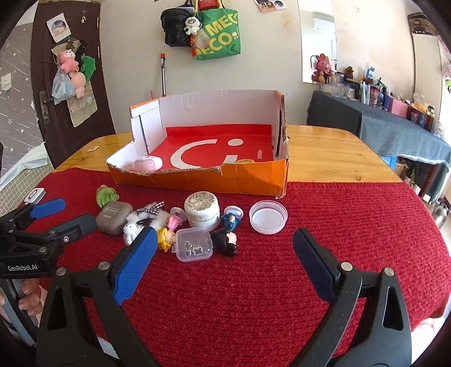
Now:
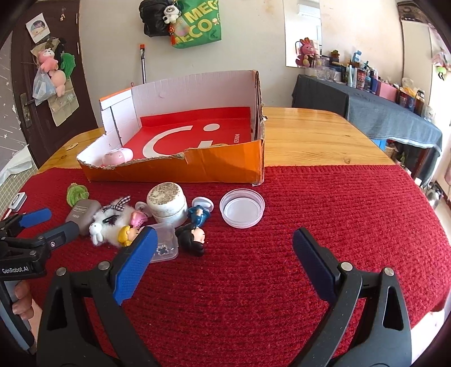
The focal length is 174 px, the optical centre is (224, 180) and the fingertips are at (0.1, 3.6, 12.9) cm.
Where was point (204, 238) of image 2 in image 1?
[235, 241]
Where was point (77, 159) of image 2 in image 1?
[107, 162]
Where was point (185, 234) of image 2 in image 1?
[221, 237]
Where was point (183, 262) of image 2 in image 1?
[216, 261]
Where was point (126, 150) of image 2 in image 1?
[157, 158]
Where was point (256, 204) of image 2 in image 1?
[279, 214]
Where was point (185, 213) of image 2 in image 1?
[218, 219]
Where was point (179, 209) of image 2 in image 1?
[214, 216]
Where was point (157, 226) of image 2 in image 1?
[192, 230]
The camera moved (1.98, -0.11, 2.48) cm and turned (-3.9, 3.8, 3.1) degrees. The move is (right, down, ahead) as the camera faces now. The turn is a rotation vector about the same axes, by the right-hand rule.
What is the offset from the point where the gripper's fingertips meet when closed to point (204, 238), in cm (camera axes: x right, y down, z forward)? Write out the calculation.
Match in image 1: (235, 241)
Lens distortion: too large to triangulate
Estimated depth ~ 13.6 cm
Right of the camera ~ -1.6 cm
Down from the camera ~ 4.7 cm
Offset = (right, down, depth) - fingertips = (-1.6, 4.7, 13.6) - (0.1, 3.6, 12.9) = (-1.7, 1.1, 0.7) cm
Would the fingertips close on that exact spot? maybe
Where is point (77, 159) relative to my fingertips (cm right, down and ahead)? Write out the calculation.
Match in image 1: (107, 162)
Lens distortion: too large to triangulate
Estimated depth ~ 19.8 cm
Right of the camera ~ -22.8 cm
Down from the camera ~ -3.3 cm
Offset = (right, down, depth) - fingertips = (-22.8, -3.3, 19.8) - (0.1, 3.6, 12.9) = (-22.9, -6.9, 6.9) cm
Would the fingertips close on that exact spot? no
